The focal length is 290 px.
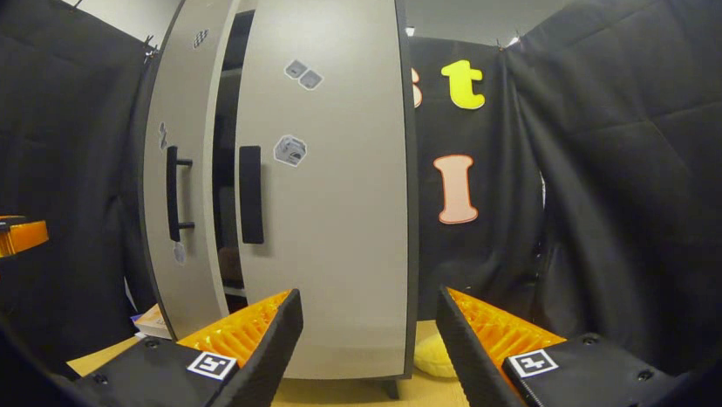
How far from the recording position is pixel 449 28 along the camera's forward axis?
106.0 centimetres

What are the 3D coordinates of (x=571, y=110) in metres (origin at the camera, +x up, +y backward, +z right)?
(0.345, -0.714, 0.736)

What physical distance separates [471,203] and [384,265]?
2.631 ft

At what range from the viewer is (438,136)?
108.4 cm

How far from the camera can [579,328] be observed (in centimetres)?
63.9

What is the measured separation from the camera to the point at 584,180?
2.313ft

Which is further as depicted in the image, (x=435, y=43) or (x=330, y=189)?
(x=435, y=43)

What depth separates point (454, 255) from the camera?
3.587 feet

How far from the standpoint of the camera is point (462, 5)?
38.83 inches

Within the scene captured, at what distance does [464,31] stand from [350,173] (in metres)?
1.248

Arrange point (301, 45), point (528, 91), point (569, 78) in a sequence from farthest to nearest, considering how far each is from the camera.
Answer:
point (528, 91)
point (569, 78)
point (301, 45)

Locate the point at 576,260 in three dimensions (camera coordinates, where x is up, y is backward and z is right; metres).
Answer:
(-0.248, -0.731, 0.735)

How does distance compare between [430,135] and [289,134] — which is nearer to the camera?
[289,134]

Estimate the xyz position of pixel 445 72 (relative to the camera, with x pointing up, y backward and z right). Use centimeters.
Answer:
(65.3, -107.5, 37.6)

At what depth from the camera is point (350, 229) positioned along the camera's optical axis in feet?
1.304

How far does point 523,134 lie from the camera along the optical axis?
0.999 meters

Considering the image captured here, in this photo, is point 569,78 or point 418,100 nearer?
point 569,78

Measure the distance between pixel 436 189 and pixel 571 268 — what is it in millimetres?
649

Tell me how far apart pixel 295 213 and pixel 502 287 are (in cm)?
103.8

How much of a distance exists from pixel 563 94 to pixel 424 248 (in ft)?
2.872

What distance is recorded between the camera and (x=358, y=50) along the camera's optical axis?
1.224ft

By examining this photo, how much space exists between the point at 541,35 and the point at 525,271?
3.686 ft

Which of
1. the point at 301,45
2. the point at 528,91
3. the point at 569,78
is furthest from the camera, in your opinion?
the point at 528,91
